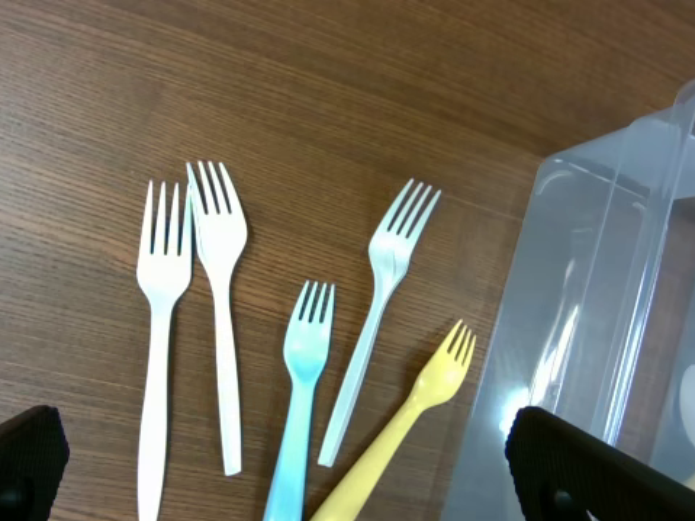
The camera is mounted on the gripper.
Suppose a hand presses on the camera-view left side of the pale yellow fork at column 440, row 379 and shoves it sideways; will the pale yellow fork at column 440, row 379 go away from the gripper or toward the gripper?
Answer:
away from the gripper
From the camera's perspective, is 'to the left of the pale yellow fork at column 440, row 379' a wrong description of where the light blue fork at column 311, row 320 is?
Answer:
no
